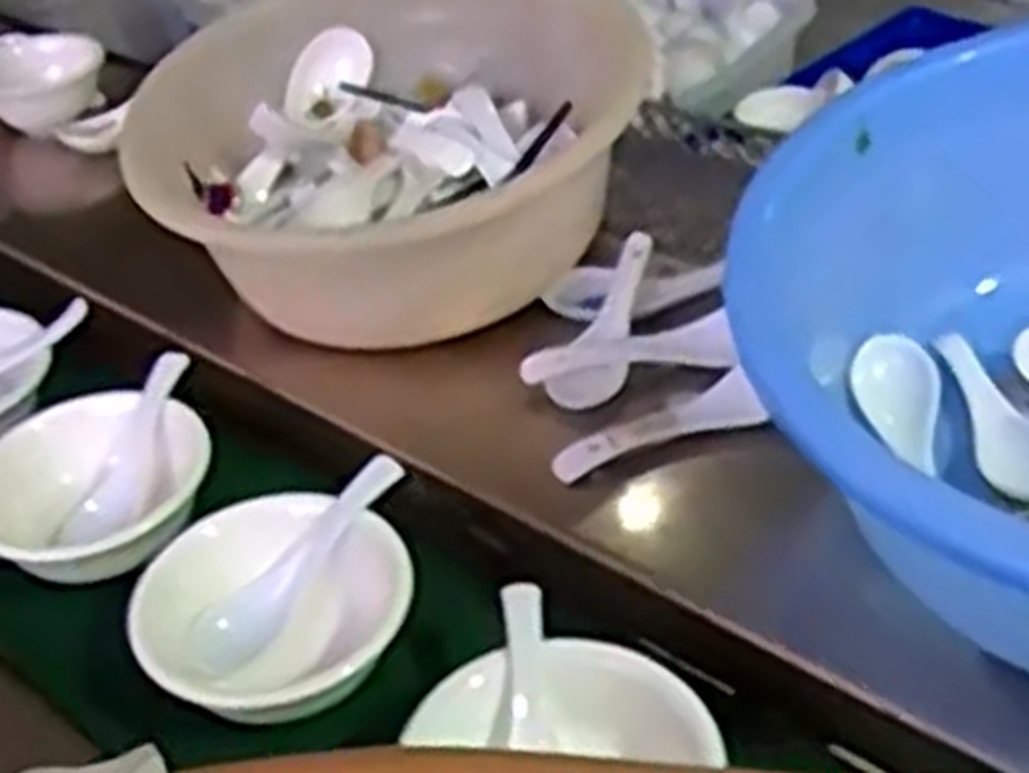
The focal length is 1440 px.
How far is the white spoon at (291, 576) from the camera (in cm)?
62.6
